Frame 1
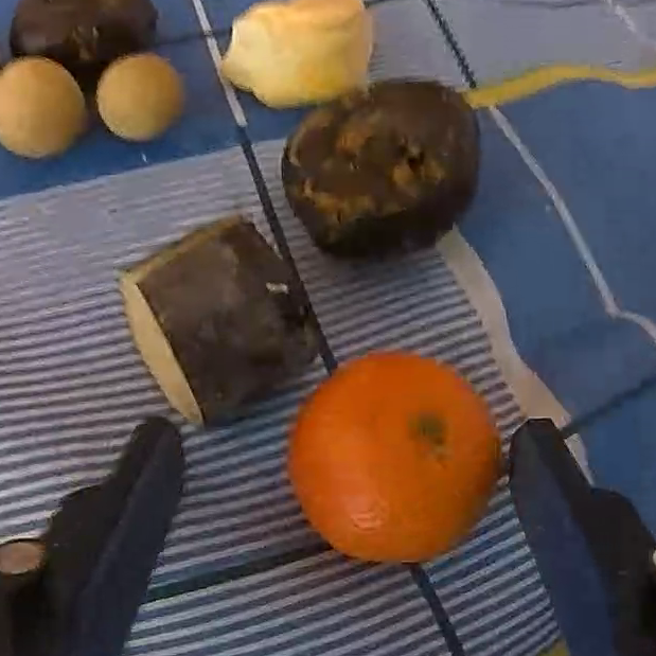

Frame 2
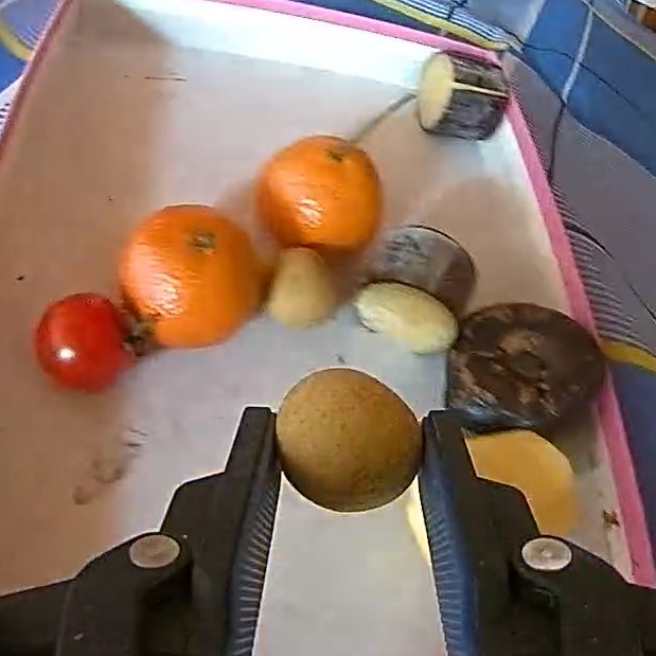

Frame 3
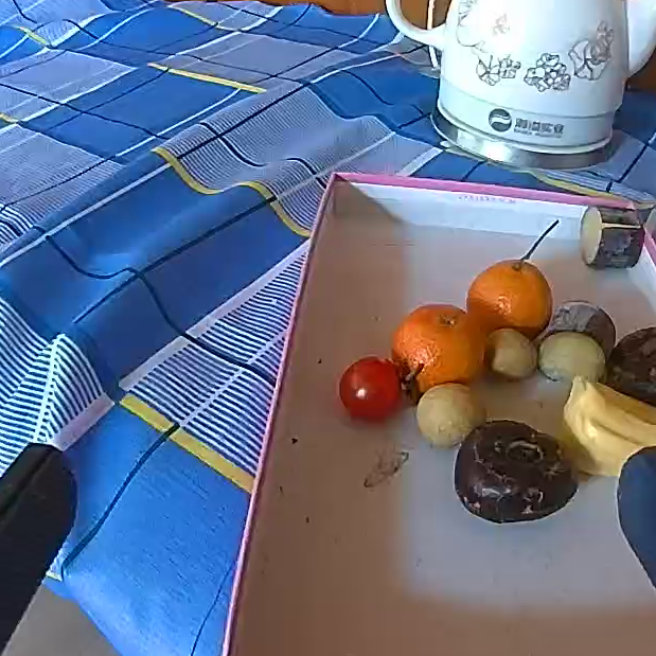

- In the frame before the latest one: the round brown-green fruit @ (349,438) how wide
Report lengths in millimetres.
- I'd say 25 millimeters.
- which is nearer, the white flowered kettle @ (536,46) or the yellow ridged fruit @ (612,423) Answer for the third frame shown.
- That would be the yellow ridged fruit.
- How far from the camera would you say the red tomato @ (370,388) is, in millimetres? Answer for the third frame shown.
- Estimated at 252 millimeters.
